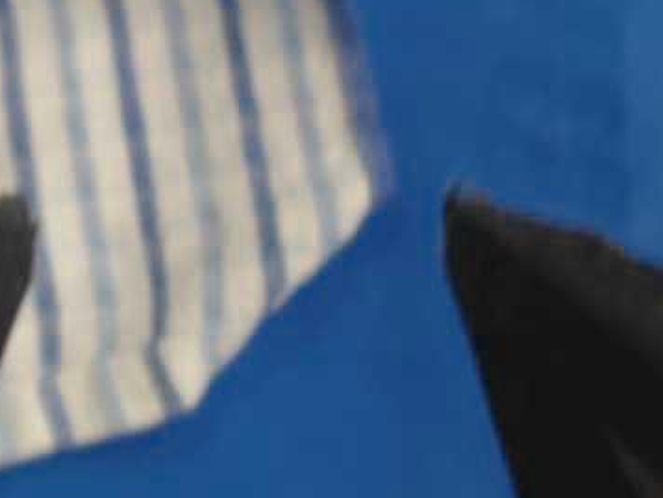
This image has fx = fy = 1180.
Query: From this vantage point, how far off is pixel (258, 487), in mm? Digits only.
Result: 273
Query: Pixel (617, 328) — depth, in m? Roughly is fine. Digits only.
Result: 0.11
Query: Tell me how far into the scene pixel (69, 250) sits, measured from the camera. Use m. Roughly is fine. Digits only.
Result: 0.28
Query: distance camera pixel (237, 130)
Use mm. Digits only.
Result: 292
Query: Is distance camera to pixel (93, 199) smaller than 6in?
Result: No
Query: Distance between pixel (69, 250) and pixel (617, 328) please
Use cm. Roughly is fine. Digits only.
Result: 19
